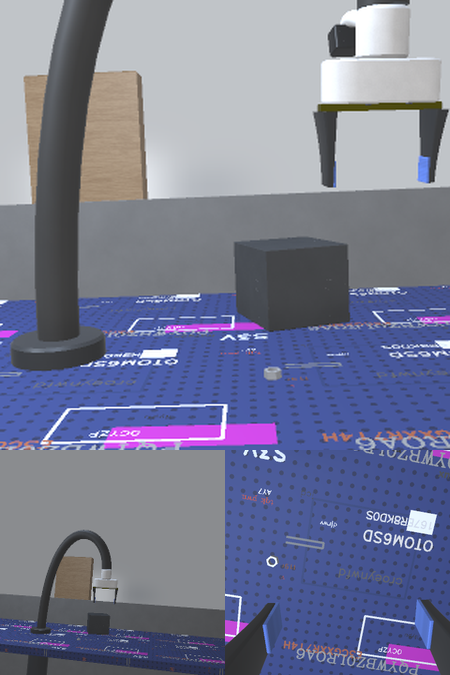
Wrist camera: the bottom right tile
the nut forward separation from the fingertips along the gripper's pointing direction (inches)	5.9
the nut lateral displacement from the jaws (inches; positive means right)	-3.6
